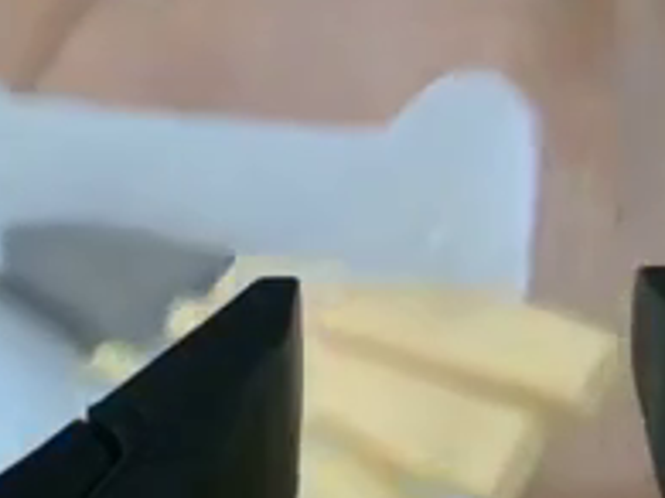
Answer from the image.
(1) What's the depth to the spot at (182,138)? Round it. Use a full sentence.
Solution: The range from the camera to the spot at (182,138) is 31 centimeters.
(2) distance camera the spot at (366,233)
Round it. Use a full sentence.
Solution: Along the camera's viewing axis, the spot at (366,233) is 32 centimeters out.
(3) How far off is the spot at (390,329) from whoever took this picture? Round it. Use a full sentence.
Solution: Looking through the camera, the spot at (390,329) is about 22 centimeters away.
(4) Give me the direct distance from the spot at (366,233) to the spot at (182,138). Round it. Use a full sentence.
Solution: The vector from the spot at (366,233) to the spot at (182,138) has a length of 6 centimeters.
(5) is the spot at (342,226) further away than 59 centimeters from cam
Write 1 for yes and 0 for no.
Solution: 0
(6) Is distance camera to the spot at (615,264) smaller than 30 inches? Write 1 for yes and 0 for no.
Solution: 1
